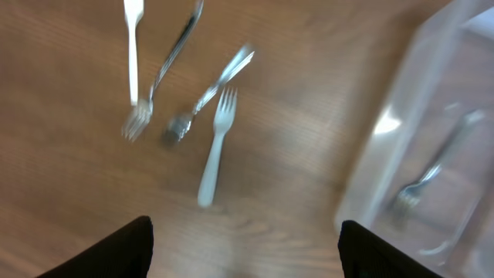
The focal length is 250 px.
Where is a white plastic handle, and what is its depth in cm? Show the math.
Location: (210, 176)
Edges: (203, 207), (218, 134)
Span in pixels = √((218 − 203)² + (207 − 134)²) = 75 px
Real span ≈ 10.4 cm
Distance = focal length × real span ÷ span in pixels = 250 × 10.4 ÷ 75 = 34.7 cm
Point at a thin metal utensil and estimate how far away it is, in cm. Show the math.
Location: (179, 124)
Edges: (165, 142), (250, 45)
Span in pixels = √((250 − 165)² + (142 − 45)²) = 129 px
Real span ≈ 17.5 cm
Distance = focal length × real span ÷ span in pixels = 250 × 17.5 ÷ 129 = 33.9 cm
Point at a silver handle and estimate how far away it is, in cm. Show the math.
Location: (242, 58)
Edges: (194, 106), (251, 49)
Span in pixels = √((251 − 194)² + (106 − 49)²) = 81 px
Real span ≈ 10.9 cm
Distance = focal length × real span ÷ span in pixels = 250 × 10.9 ÷ 81 = 33.6 cm
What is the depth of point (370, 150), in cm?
33.5
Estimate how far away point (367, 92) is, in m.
0.330
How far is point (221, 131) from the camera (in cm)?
34.1
